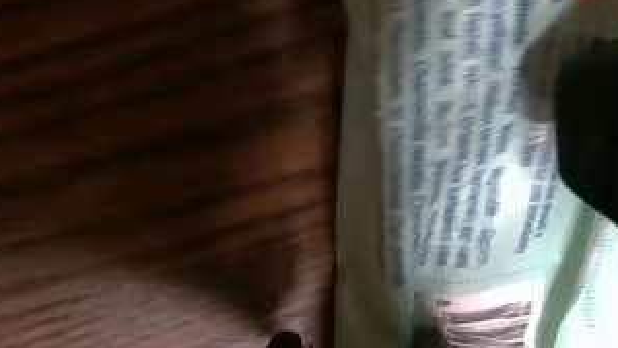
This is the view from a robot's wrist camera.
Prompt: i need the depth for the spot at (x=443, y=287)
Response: Around 9.1 cm.

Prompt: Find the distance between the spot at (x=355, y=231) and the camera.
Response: Approximately 9.2 cm.

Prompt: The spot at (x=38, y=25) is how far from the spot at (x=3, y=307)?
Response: Roughly 4.0 cm.

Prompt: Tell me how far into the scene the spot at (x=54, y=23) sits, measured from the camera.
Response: I'd say 7.5 cm.

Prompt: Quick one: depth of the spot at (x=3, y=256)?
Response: About 8.8 cm.

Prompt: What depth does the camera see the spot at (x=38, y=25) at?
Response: Maybe 7.5 cm.

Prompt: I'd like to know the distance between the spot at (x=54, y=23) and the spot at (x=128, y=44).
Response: About 0.8 cm.

